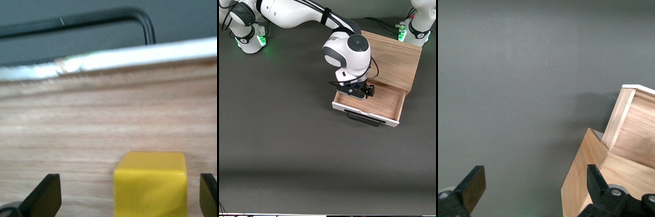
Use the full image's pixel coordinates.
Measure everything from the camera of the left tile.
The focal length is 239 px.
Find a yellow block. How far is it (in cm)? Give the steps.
Pixel: (151, 202)
Edge pixels: (113, 198), (187, 198)
Size in the image = 187 − 113 = 74 px
True size ≈ 4.7 cm
Distance = focal length × true size ÷ size in the image = 239 × 4.7 ÷ 74 = 15.2 cm
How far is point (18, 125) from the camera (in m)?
0.214
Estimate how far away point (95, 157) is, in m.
0.208
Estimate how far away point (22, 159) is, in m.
0.216
